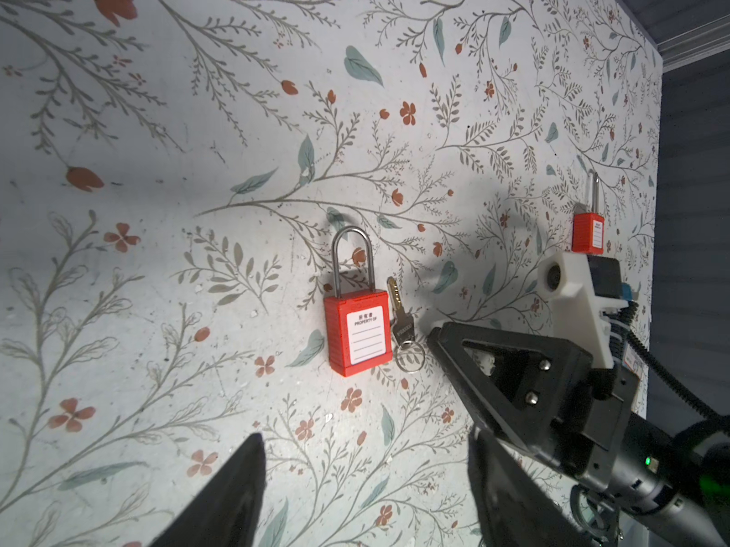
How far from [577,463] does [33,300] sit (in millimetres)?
268

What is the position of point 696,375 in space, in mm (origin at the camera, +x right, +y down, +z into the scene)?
(613, 176, 561)

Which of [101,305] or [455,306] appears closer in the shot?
[101,305]

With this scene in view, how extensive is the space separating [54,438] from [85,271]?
68mm

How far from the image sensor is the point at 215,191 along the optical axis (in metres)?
0.162

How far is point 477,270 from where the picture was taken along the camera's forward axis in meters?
0.284

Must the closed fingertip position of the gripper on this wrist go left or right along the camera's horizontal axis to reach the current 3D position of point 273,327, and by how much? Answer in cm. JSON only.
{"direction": "left", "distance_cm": 5.4}

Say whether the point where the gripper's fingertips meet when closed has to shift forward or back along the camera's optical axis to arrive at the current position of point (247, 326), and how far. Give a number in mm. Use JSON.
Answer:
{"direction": "forward", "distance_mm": 80}

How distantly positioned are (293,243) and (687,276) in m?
0.752

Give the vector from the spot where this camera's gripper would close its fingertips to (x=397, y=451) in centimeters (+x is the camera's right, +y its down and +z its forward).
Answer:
(2.5, 7.9, 14.6)

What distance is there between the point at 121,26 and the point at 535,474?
1.648ft

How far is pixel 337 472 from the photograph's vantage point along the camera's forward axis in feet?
0.690

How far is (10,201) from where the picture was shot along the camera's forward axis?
0.403 ft

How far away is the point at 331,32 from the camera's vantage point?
19.4cm

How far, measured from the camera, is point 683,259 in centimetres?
57.4

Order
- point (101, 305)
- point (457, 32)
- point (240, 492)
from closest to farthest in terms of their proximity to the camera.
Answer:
1. point (240, 492)
2. point (101, 305)
3. point (457, 32)

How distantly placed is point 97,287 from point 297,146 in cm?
12.0

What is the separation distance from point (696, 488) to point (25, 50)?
389 millimetres

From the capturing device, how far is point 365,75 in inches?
8.26

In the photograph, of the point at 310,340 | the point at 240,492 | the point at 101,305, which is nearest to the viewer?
the point at 240,492

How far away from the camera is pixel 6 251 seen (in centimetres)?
12.2

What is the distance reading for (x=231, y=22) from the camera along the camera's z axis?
0.535 feet

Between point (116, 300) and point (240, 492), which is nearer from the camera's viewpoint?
point (240, 492)

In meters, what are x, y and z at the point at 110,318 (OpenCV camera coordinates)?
(-0.116, 0.019, 0.141)

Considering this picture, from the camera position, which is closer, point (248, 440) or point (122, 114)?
point (248, 440)

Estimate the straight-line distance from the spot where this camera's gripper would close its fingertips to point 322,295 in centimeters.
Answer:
11.5

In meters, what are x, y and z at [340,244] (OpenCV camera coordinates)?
(-0.016, -0.018, 0.205)
